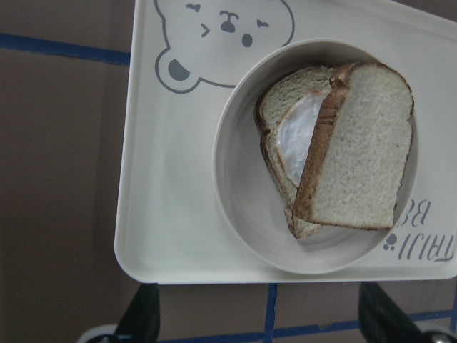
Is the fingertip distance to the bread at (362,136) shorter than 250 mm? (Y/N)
Y

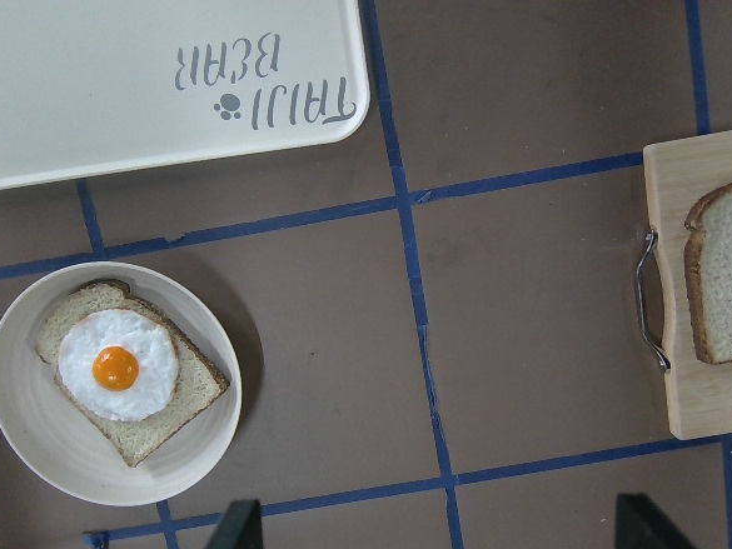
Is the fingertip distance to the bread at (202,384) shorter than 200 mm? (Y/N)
N

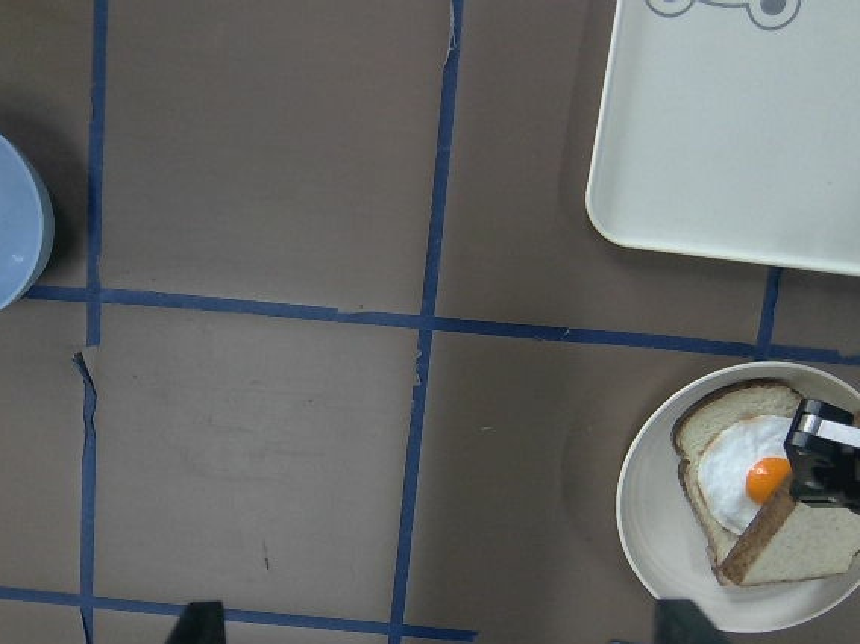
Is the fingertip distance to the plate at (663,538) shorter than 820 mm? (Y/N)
Y

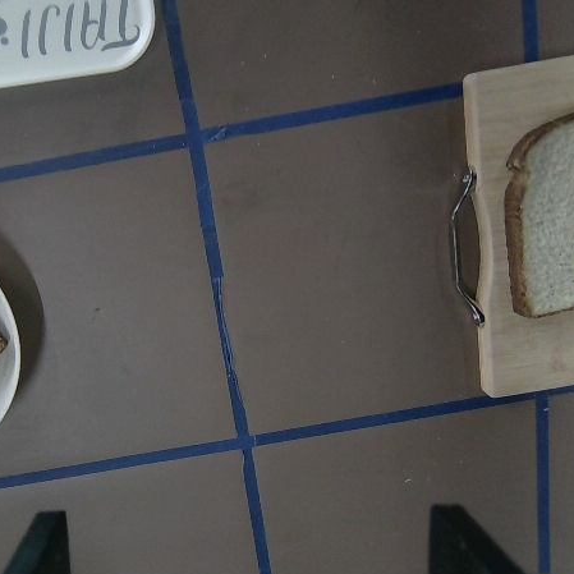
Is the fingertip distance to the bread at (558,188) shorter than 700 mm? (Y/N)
Y

